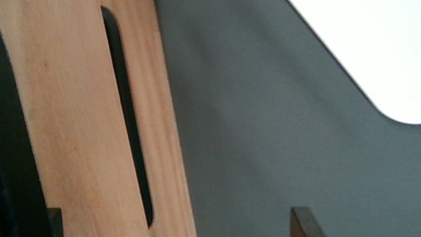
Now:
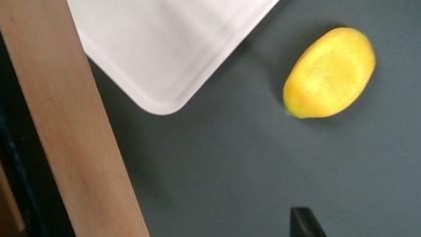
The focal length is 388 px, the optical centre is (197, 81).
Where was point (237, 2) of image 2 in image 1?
out of view
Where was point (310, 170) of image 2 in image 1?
out of view
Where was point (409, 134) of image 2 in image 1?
out of view
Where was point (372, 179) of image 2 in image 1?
out of view
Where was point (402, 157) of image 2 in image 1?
out of view
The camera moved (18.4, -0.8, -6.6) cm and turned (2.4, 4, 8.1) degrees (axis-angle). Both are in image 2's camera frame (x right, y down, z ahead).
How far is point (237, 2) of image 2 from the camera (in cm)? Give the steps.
Same point in image 1: out of view, so can't triangulate
Estimated depth ≈ 34.9 cm
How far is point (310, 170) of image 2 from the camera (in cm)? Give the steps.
Same point in image 1: out of view, so can't triangulate
Estimated depth ≈ 36.4 cm
